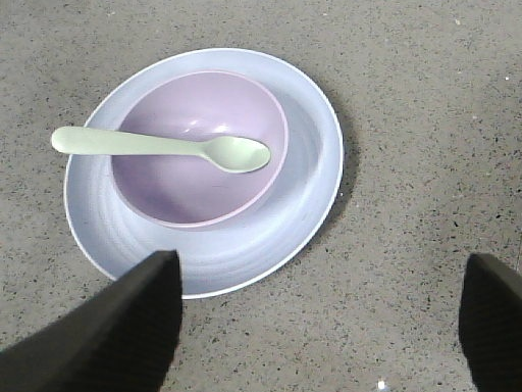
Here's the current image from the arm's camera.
how far is the hand from the spoon at the finger tips
Answer in a sentence.
From the end effector fingertips to the spoon it is 29.8 cm.
Is the small round lavender plastic bowl on the gripper's right or left side? Answer in a sentence.
To bring the tool in line with the small round lavender plastic bowl, nudge it left.
what's the forward distance to the small round lavender plastic bowl from the fingertips along the approach axis
Answer in a sentence.
In the gripper's forward direction, the gap from the tips to the small round lavender plastic bowl measures 26.5 cm.
